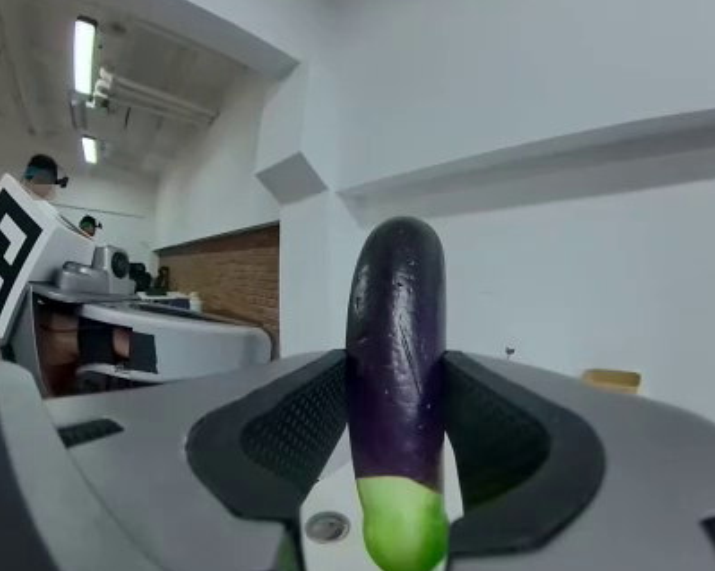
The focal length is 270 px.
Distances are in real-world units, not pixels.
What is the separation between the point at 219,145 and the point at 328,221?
7.213ft

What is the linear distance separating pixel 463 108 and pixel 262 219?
1.449 m

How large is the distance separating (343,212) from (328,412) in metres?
1.178

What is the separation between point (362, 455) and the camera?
0.378ft

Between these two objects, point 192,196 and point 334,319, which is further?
point 192,196

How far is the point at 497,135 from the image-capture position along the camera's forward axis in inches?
26.40

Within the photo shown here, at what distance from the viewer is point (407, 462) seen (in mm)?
108

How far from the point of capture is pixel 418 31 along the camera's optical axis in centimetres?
79.9

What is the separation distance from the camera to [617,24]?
0.331 metres

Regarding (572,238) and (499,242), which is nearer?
(572,238)

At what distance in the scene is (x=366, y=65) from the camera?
1000 mm

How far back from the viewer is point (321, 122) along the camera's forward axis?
43.52 inches

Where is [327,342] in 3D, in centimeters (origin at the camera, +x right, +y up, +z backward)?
(-13.5, -25.5, -123.0)

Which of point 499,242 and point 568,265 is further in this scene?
point 499,242

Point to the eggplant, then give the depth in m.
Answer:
(398,333), 0.110 m

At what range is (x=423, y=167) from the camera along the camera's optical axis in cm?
86.1

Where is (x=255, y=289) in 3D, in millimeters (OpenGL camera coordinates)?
(-810, -46, -2153)

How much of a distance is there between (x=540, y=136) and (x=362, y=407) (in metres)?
0.844
